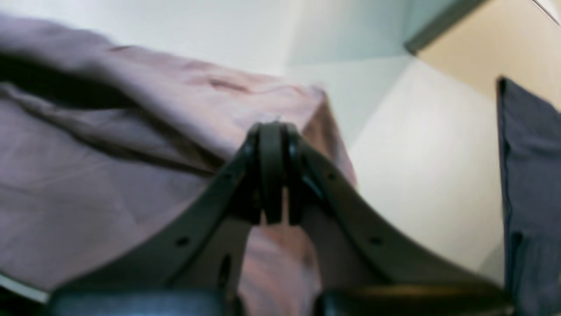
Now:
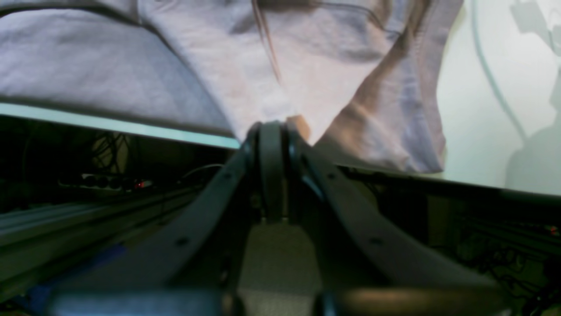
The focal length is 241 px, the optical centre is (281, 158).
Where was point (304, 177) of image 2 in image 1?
on the gripper
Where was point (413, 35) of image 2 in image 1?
hidden
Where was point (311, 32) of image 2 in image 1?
hidden
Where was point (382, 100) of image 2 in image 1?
[285, 268]
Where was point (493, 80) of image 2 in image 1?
hidden
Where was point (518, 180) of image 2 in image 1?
out of view
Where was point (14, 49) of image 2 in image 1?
out of view
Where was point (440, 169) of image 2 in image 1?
out of view
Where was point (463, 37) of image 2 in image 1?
hidden
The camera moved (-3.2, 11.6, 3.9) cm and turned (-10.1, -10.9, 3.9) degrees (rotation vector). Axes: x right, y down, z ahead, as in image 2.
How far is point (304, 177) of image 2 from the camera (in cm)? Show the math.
Match in image 1: it moves with the camera, so can't triangulate
Depth by eye ≈ 8.9 cm
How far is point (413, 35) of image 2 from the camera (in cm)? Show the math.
Match in image 1: hidden, so can't triangulate
Depth by eye ≈ 21.6 cm
